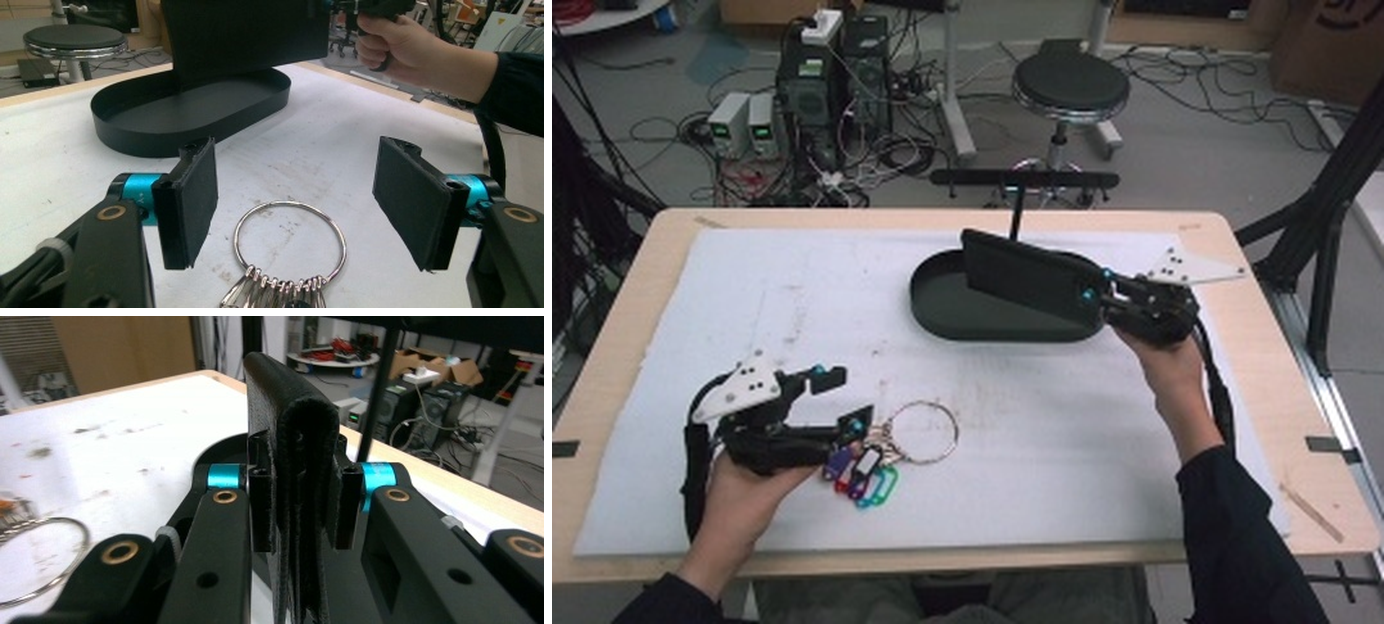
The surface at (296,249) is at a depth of 216 mm.
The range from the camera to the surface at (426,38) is 340 mm.
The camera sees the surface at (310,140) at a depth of 356 mm.
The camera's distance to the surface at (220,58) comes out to 315 mm.
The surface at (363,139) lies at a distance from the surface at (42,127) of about 385 mm.
